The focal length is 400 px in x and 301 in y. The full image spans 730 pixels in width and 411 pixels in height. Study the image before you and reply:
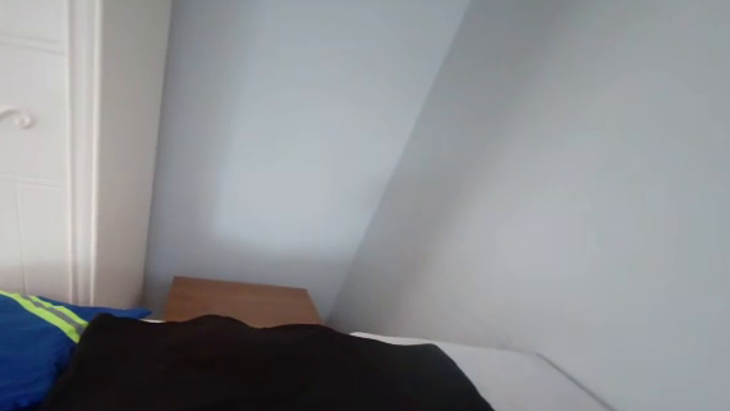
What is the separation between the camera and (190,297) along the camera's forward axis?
111.9 cm

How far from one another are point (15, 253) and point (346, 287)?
1.11m

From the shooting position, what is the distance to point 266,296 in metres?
1.27

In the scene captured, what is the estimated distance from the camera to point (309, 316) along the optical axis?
129.9 centimetres

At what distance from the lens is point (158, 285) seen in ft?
4.10

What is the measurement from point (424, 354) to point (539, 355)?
24.1cm

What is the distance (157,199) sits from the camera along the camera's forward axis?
48.42 inches

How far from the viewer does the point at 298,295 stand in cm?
131.1

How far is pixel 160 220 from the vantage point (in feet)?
4.09

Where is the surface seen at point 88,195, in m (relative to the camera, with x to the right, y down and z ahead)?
(-0.448, -0.033, 0.576)

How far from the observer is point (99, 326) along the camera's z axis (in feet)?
1.36

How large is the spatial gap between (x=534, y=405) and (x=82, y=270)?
747 mm

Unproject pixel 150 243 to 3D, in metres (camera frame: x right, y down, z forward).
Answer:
(-0.715, 0.156, 1.223)

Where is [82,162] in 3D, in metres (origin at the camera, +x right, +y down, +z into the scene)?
(-0.437, -0.101, 0.558)

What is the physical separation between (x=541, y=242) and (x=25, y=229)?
2.979 ft

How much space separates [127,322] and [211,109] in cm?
101.3

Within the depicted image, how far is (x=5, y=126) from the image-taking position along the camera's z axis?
507 millimetres
